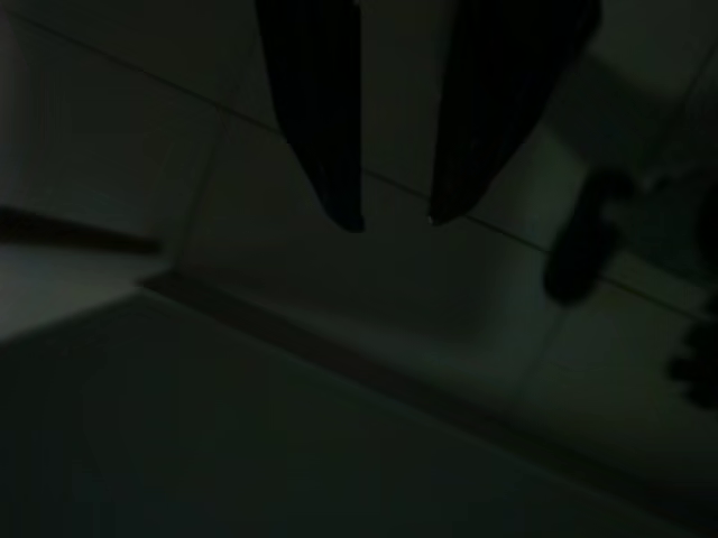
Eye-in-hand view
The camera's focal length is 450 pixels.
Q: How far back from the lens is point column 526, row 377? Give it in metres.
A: Somewhere near 0.705 m.
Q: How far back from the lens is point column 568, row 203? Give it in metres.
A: Somewhere near 0.646 m.
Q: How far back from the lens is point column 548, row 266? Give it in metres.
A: Somewhere near 0.663 m.
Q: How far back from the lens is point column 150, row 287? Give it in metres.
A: Somewhere near 0.667 m.
